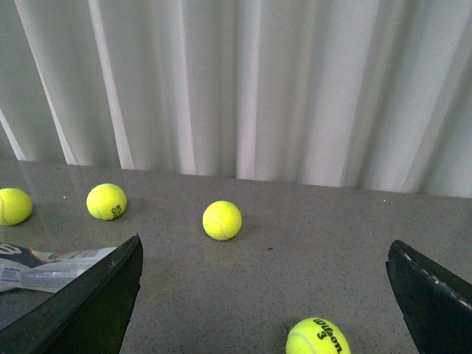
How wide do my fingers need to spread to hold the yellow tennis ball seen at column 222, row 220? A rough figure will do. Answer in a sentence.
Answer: The real width of the yellow tennis ball seen at column 222, row 220 is roughly 3 inches.
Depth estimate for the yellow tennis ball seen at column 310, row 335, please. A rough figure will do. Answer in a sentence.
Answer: The yellow tennis ball seen at column 310, row 335 lies at roughly 12 inches from the camera.
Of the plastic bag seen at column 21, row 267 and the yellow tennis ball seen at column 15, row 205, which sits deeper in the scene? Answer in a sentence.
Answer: From the camera's viewpoint, the farther of the plastic bag seen at column 21, row 267 and the yellow tennis ball seen at column 15, row 205 is the yellow tennis ball.
